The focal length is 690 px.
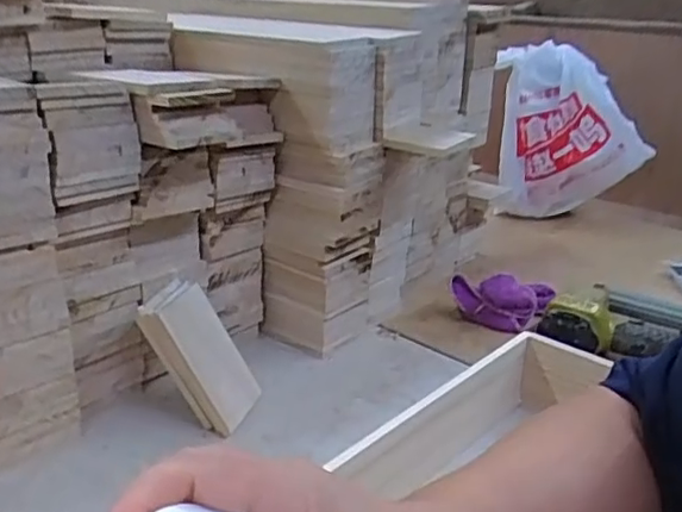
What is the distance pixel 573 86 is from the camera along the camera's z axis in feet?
3.549

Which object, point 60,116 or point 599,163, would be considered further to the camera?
point 599,163

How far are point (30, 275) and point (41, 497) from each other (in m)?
0.172

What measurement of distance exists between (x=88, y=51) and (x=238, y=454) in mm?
557

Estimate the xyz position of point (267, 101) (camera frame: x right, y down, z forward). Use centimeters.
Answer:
(-7.2, -15.0, 67.7)

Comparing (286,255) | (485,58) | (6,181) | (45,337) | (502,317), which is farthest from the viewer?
(485,58)

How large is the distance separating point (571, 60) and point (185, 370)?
2.613 ft

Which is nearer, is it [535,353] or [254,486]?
[254,486]

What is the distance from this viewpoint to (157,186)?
611mm

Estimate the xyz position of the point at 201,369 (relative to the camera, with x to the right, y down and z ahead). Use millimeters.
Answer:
(-120, 98, 600)

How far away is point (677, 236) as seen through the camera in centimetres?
110.8

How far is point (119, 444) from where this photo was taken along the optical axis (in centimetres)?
59.5

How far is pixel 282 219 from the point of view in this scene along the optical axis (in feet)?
2.359

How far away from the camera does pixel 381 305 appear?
31.91 inches

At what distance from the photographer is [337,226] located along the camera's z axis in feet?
2.240

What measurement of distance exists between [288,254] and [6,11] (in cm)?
33.4

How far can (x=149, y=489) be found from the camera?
0.680 feet

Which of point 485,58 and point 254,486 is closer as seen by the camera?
point 254,486

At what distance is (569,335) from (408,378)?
170mm

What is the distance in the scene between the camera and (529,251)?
1020mm

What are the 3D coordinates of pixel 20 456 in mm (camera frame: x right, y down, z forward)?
(-261, 163, 566)

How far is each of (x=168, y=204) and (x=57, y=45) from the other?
0.628ft

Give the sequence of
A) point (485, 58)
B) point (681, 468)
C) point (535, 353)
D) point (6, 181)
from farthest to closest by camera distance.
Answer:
1. point (485, 58)
2. point (535, 353)
3. point (6, 181)
4. point (681, 468)
